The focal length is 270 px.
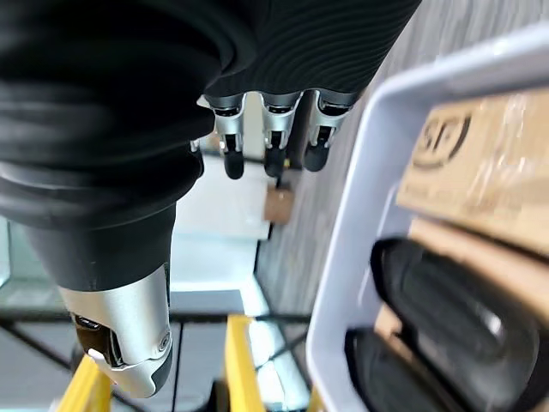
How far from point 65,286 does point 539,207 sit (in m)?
0.357

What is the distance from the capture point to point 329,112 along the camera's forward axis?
0.437 ft

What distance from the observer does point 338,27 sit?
67mm

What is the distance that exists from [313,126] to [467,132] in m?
0.278

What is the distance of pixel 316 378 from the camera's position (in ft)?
1.635

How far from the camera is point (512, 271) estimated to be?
0.279 metres

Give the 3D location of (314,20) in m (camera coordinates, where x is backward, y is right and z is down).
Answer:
(-0.063, 0.012, -0.046)

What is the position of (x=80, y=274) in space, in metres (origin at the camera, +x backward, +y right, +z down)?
(-0.062, -0.042, 0.013)

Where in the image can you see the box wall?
(360, 214)

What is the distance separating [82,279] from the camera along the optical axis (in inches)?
2.50

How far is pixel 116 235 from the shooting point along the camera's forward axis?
0.060m

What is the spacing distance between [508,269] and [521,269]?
13 mm

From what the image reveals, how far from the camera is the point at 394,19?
0.067 metres

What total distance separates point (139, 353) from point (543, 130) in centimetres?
36.2

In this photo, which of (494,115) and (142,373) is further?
(494,115)

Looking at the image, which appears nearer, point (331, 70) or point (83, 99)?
point (83, 99)

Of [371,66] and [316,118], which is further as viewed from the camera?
[316,118]

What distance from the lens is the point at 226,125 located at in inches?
5.81
